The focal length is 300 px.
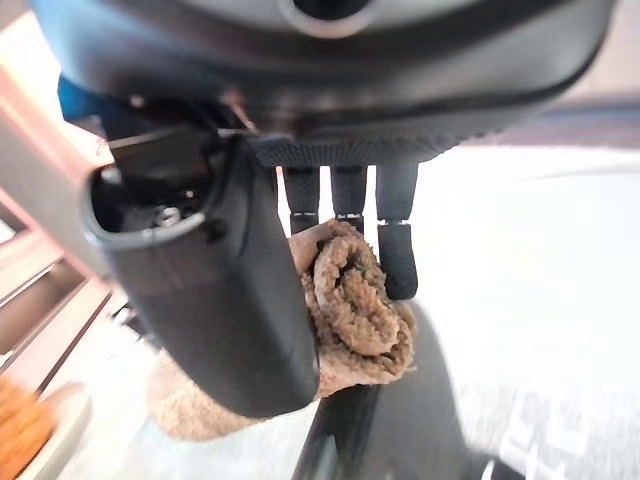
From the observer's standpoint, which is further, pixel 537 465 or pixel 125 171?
pixel 537 465

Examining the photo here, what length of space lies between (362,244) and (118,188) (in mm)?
88

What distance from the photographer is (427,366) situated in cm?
18.3

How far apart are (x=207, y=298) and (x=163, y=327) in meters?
0.01

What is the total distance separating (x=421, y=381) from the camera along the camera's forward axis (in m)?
0.18

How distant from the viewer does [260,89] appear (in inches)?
1.97

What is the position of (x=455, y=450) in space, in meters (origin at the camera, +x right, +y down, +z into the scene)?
(0.065, 0.096, 0.141)

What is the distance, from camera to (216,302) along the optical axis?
6.5cm

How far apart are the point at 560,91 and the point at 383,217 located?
8.0 centimetres

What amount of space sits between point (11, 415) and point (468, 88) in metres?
0.46

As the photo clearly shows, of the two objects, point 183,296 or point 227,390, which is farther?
point 227,390

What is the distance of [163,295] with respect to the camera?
0.06 metres

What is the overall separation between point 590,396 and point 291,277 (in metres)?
0.15

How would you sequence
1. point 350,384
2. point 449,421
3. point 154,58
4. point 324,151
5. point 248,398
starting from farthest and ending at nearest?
1. point 449,421
2. point 350,384
3. point 248,398
4. point 324,151
5. point 154,58

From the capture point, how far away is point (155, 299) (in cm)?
6.2

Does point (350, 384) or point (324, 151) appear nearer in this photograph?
point (324, 151)

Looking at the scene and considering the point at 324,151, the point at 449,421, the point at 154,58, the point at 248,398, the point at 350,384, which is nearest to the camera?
the point at 154,58

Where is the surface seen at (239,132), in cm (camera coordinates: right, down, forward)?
(-1.6, -2.3, 6.1)

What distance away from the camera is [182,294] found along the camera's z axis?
6.2 cm

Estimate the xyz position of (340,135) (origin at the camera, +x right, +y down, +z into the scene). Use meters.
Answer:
(0.005, -0.022, 0.059)

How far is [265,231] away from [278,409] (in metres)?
0.06

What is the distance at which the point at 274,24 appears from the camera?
0.138 ft

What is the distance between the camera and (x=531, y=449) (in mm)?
126
